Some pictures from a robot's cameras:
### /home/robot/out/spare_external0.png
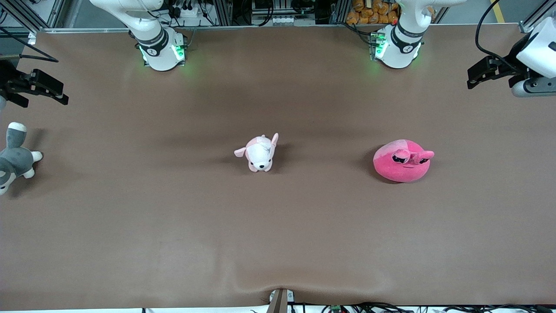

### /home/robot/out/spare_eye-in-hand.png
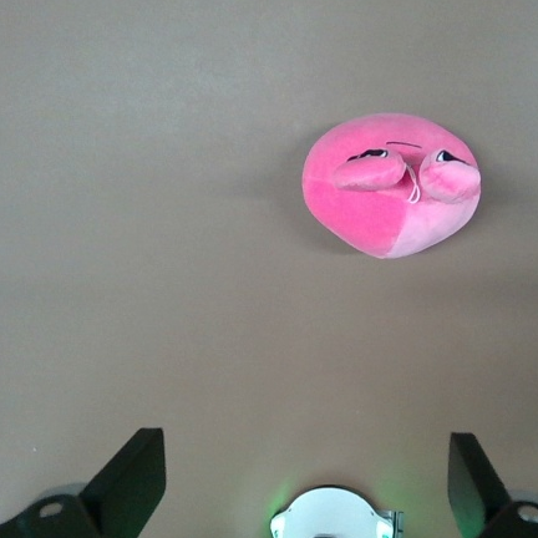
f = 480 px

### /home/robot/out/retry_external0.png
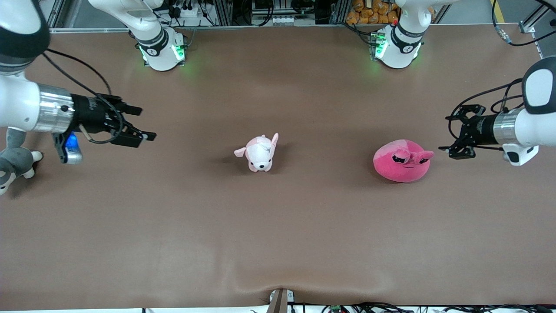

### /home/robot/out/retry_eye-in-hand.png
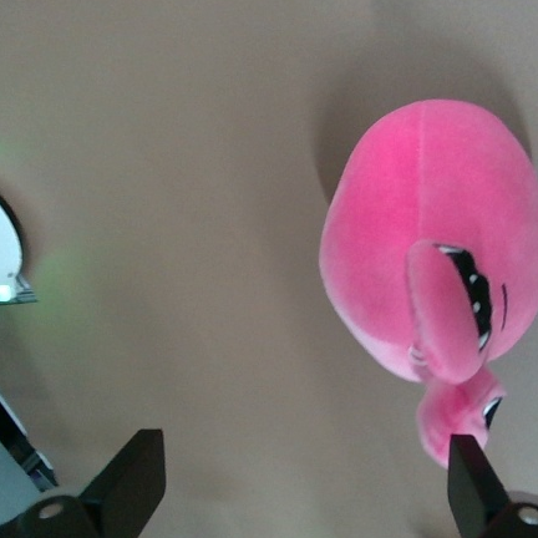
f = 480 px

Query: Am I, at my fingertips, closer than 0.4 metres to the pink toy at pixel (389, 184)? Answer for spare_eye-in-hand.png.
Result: yes
